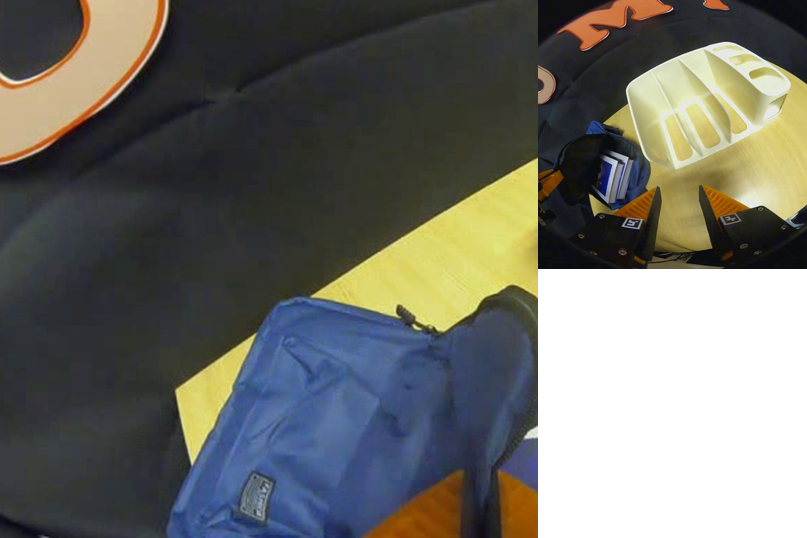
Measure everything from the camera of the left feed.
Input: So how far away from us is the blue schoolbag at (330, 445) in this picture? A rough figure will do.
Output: 38cm
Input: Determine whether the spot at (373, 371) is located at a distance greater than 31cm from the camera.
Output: yes
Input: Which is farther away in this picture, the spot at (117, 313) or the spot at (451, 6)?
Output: the spot at (117, 313)
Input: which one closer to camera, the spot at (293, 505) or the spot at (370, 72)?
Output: the spot at (293, 505)
